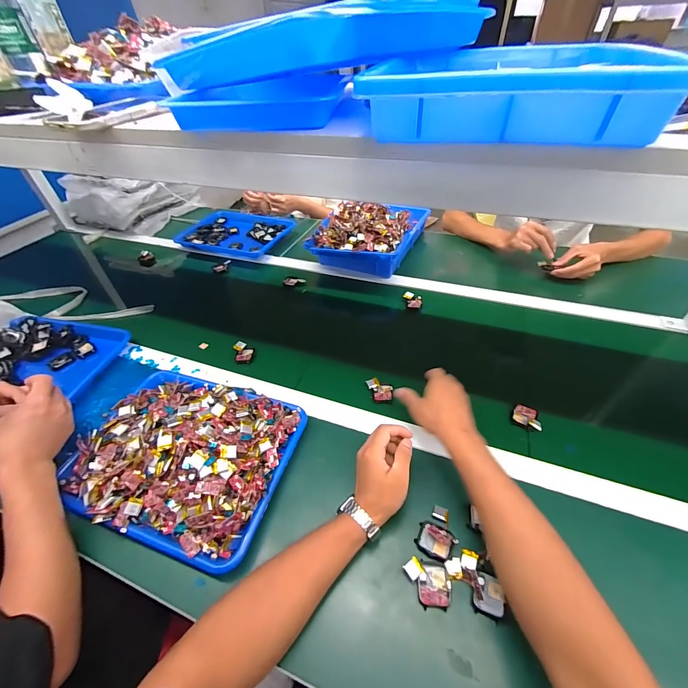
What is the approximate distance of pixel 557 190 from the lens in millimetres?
266

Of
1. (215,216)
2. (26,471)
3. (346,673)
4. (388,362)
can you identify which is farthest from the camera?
(215,216)

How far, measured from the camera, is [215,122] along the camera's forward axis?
31.2 centimetres

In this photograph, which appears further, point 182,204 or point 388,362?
point 182,204

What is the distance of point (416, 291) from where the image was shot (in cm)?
77.0

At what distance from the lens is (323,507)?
0.467 metres

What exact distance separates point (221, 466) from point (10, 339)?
610 mm

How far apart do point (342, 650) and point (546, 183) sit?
0.499 metres

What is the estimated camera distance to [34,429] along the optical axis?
1.374ft

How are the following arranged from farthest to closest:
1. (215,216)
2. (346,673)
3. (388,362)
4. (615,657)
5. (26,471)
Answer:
(215,216), (388,362), (26,471), (346,673), (615,657)

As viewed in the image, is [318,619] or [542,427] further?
[542,427]

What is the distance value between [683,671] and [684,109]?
21.13 inches

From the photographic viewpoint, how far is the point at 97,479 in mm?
456

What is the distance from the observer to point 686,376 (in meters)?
0.676

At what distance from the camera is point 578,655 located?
0.266 meters

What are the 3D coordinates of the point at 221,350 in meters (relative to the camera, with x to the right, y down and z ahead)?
(-0.261, 0.013, 0.685)

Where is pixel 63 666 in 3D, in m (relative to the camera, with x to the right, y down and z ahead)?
(-0.309, 0.355, 0.353)

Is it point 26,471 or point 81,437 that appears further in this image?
point 81,437

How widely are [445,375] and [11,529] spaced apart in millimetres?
585

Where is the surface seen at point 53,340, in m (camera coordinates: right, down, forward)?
(-0.621, -0.008, 0.686)

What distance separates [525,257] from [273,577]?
35.56 inches

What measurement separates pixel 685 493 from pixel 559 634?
0.333 metres

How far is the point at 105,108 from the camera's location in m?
0.454
